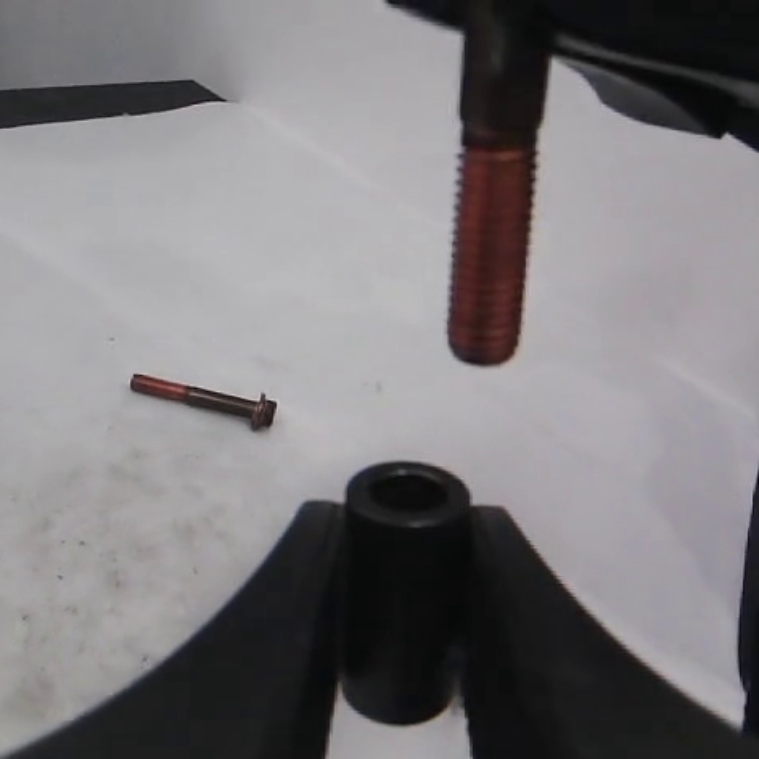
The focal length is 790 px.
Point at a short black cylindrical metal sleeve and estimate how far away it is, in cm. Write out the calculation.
Location: (404, 589)
Endpoints: (402, 724), (410, 462)
Size in pixels = sqrt((410 - 402)^2 + (724 - 462)^2) = 262 px
Physical size: about 3.6 cm
Depth = focal length * physical size / size in pixels = 790 * 3.6 / 262 = 10.9 cm
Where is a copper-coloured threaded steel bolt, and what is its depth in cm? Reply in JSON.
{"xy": [492, 243], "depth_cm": 9.0}
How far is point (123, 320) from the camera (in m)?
0.450
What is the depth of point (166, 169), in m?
0.633
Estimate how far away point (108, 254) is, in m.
0.499
